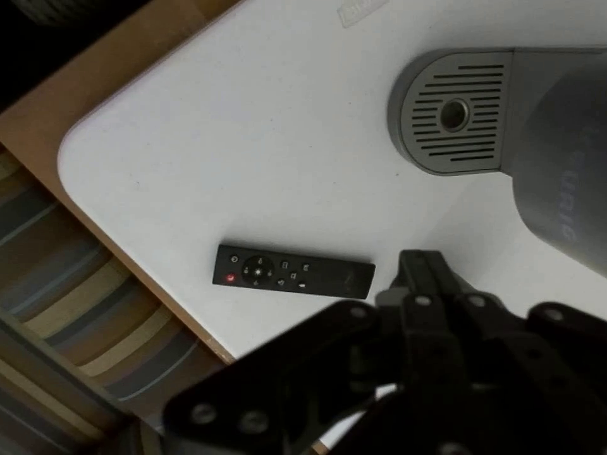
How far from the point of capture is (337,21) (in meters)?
0.385

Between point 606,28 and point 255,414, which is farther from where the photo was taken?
point 606,28

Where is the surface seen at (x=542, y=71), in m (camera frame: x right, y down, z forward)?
(0.201, -0.131, 0.376)

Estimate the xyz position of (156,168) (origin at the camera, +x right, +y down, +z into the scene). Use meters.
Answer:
(-0.122, -0.050, 0.401)

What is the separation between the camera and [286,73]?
39.2 centimetres

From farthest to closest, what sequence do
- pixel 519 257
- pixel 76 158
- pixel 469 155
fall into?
pixel 519 257, pixel 469 155, pixel 76 158

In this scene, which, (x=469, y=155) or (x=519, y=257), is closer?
(x=469, y=155)

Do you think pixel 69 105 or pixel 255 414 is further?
pixel 69 105

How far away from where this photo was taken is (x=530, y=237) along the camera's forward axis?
499 mm

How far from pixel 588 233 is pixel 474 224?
242 mm

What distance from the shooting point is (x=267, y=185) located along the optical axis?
1.386 feet

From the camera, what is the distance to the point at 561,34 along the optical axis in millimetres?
427

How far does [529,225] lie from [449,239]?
171 millimetres

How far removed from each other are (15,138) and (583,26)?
0.526 metres

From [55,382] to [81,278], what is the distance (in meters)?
0.356

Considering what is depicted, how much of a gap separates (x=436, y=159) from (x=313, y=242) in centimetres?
14.1

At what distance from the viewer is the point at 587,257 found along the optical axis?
252 millimetres

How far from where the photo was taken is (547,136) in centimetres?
26.6

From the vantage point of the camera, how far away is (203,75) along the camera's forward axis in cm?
38.2

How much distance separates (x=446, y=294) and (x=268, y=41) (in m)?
0.309

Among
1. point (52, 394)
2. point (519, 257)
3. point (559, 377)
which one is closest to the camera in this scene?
point (559, 377)

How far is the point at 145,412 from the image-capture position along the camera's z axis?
558 millimetres

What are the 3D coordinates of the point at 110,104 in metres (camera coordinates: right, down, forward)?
(-0.151, -0.097, 0.381)
